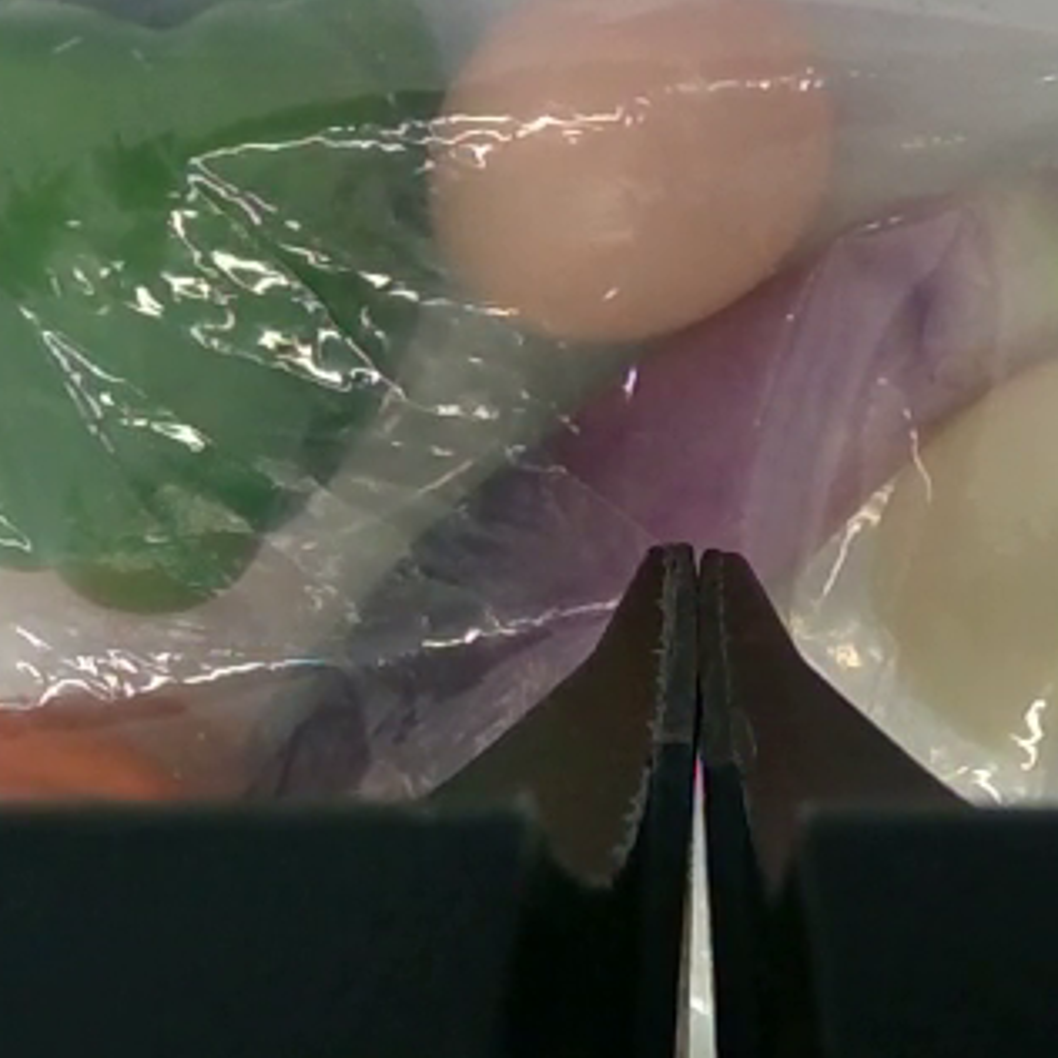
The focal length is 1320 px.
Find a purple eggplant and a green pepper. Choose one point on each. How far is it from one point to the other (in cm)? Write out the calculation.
Purple eggplant: at (748, 433), depth ≈ 17.5 cm
Green pepper: at (92, 195), depth ≈ 14.7 cm
Offset in the image plane ≈ 7.9 cm
Depth offset = 17.5 - 14.7 = 2.8 cm
Total distance = sqrt(offset in the image plane^2 + depth offset^2) = sqrt(7.9^2 + 2.8^2) = 8.4 cm
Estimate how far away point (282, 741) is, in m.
0.180
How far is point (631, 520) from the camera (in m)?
0.177
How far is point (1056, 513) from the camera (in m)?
0.178
